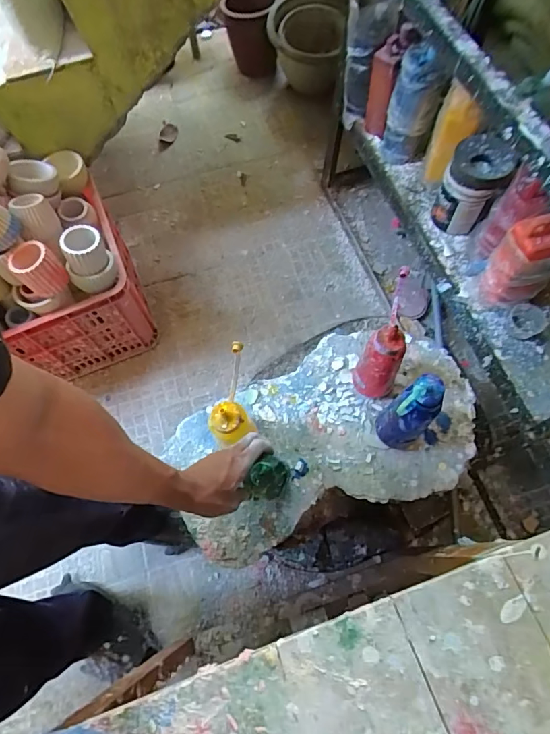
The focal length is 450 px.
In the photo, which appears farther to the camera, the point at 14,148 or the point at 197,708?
the point at 14,148

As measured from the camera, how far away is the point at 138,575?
41.52 inches

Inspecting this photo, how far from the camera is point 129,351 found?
4.118 feet

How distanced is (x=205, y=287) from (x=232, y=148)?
0.62 m

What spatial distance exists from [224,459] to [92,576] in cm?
70.9

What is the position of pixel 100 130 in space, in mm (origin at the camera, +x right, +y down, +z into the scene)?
(-420, -569, 1075)

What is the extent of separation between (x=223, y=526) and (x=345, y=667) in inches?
17.12

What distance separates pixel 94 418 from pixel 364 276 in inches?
43.41

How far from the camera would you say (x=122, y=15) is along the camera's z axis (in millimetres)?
908

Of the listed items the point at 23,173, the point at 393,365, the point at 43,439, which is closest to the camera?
the point at 43,439

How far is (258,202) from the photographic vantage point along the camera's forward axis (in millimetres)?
1501

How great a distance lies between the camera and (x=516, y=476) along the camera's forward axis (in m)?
1.08

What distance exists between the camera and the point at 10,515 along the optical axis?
525 mm

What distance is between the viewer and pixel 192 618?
1.02 meters

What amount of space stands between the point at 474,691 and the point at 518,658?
42 millimetres

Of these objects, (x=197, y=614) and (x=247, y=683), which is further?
(x=197, y=614)

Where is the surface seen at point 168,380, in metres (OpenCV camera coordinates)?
(-0.297, 0.038, 1.241)

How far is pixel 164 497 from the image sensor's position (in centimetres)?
49.3

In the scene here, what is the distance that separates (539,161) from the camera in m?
0.67

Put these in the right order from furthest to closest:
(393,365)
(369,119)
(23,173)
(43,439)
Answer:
1. (369,119)
2. (23,173)
3. (393,365)
4. (43,439)

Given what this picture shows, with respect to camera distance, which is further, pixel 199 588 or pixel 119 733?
pixel 199 588

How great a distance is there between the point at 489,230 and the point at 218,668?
2.993ft

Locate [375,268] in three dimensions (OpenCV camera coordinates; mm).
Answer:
(311, -304, 1375)
